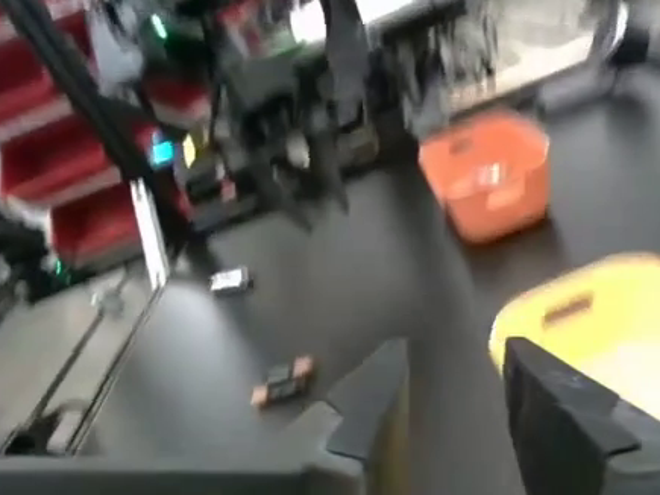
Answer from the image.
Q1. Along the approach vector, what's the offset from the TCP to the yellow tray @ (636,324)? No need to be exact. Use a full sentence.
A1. The forward offset of the yellow tray @ (636,324) from the gripper's fingertips along the approach axis is 17 centimeters.

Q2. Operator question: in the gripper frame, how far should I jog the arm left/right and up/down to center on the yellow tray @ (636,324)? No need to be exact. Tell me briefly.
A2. Move the gripper 13 centimeters right and 7 centimeters down.

